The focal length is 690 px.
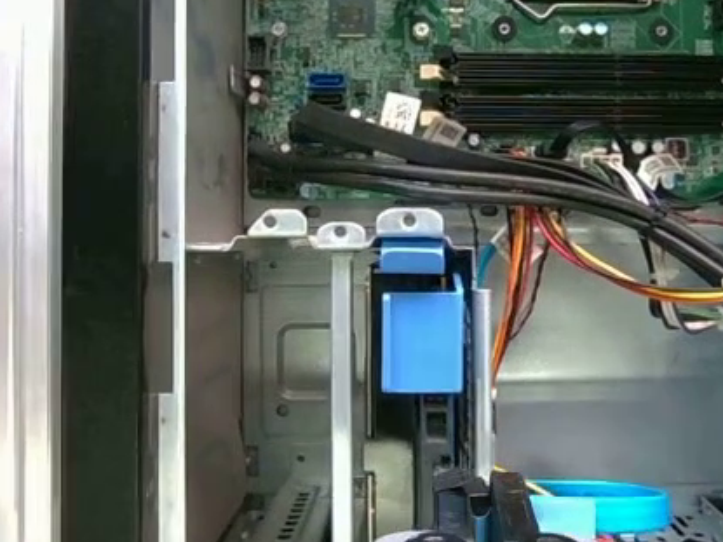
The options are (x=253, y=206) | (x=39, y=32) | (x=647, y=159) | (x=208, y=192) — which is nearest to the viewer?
(x=208, y=192)

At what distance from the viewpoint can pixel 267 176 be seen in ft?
1.018

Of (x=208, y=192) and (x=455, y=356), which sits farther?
(x=208, y=192)

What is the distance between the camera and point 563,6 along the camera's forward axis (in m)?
0.306

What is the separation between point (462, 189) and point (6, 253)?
23.3 cm

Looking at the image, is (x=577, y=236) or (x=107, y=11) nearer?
(x=107, y=11)

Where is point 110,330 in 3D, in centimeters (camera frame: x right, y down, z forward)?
(-5.8, 1.4, 16.9)

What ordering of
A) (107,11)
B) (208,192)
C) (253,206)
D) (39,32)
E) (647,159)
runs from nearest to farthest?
(107,11) < (208,192) < (647,159) < (253,206) < (39,32)

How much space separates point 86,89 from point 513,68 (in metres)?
0.198

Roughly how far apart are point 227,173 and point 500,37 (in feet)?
0.455

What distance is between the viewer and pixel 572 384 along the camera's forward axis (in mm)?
331

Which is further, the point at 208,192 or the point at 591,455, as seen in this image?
the point at 591,455

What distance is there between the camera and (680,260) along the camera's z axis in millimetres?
249

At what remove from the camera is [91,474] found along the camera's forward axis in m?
0.170

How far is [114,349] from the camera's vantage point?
0.554 feet

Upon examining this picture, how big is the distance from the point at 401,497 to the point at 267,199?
0.569 feet

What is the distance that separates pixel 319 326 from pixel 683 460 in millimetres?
190

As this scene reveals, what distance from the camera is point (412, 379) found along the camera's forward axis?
180 mm

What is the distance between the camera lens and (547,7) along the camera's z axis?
0.308 meters

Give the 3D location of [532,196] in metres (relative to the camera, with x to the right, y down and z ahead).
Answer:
(0.063, -0.028, 0.248)

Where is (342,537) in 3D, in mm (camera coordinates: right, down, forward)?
(-4, 70, 186)

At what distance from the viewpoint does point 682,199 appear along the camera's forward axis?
0.304m

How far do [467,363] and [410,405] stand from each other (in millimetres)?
20
